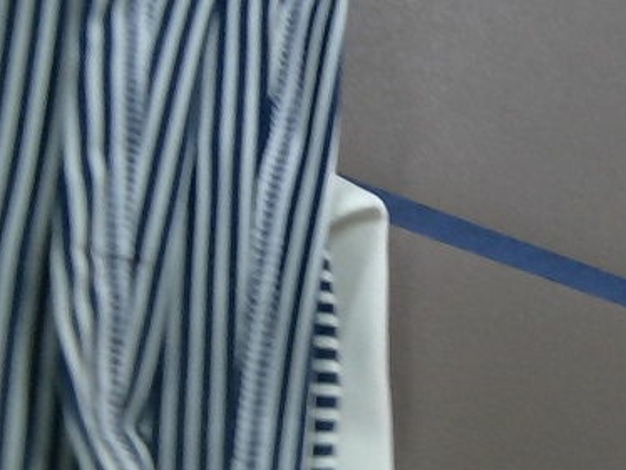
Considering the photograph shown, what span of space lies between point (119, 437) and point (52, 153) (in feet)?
0.242

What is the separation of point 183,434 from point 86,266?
48 mm

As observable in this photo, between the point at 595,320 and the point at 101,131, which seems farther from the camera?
the point at 595,320

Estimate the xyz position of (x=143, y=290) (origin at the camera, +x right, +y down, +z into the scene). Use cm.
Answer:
(-4.3, 1.4, 20.3)

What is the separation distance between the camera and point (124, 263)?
203 millimetres

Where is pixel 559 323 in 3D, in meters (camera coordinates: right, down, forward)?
(0.083, 0.030, 0.252)

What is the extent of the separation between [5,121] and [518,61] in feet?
0.540

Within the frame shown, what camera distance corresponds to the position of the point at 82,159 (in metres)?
0.206

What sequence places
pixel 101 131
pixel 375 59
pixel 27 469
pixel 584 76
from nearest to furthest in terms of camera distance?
pixel 27 469 → pixel 101 131 → pixel 375 59 → pixel 584 76

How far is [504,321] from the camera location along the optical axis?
24.7 centimetres

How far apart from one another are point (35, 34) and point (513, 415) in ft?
0.579

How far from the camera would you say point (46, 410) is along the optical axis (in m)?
0.192

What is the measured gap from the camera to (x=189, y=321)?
0.204 meters

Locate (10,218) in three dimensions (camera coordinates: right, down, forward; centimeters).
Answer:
(-7.4, -0.4, 20.1)

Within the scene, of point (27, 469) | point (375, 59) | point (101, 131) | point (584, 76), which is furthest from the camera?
point (584, 76)

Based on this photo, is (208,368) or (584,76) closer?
(208,368)

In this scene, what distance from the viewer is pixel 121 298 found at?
20.2 cm

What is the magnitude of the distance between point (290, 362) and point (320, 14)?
0.332ft

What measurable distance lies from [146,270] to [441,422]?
0.100 meters

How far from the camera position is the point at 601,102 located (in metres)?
0.276

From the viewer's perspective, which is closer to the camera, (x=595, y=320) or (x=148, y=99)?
(x=148, y=99)

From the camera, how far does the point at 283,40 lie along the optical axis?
22.6cm

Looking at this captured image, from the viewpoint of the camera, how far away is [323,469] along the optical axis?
0.212m
